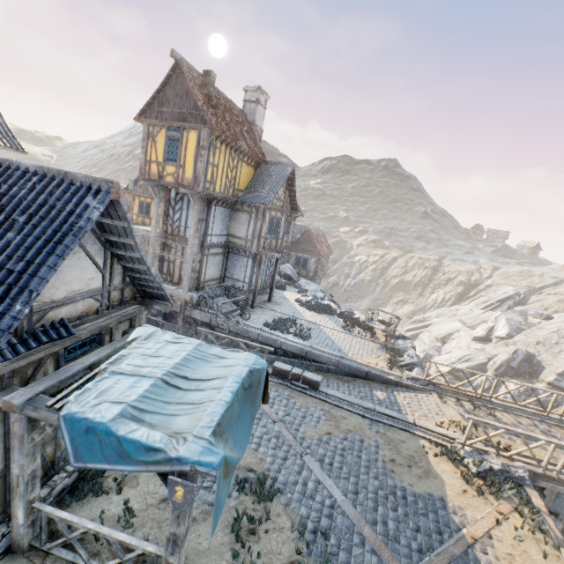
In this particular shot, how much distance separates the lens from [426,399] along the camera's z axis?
12594 millimetres

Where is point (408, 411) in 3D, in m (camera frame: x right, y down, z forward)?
(5.24, 5.39, 11.70)

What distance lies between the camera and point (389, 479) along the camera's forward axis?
7.93 meters

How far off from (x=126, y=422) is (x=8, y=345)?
242 cm

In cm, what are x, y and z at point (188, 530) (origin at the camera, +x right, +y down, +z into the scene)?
(-145, 383, 436)

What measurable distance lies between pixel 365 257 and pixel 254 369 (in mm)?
66477

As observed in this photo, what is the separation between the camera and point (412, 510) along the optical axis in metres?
7.14

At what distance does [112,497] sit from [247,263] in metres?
14.6

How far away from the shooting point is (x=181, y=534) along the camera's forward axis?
414cm

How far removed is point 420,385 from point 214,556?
11.3 m

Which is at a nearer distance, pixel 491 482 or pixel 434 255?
pixel 491 482

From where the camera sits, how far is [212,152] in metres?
14.6

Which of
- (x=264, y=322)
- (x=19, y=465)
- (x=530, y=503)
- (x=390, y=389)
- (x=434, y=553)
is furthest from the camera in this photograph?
(x=264, y=322)

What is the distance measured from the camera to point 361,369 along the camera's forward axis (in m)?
14.1

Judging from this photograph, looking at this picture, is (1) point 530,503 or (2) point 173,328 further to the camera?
(2) point 173,328

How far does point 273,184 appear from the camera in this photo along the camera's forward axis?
18188mm

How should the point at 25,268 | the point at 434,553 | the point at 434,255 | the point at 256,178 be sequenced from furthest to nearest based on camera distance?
the point at 434,255
the point at 256,178
the point at 434,553
the point at 25,268

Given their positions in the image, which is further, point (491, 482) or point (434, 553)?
point (491, 482)

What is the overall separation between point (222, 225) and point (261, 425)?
12835mm

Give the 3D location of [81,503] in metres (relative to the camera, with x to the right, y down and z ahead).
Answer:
(-4.12, 4.56, 5.80)

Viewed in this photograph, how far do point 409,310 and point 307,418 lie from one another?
157 ft

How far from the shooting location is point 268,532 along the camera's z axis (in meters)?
5.98

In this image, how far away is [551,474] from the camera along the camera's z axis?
9180mm
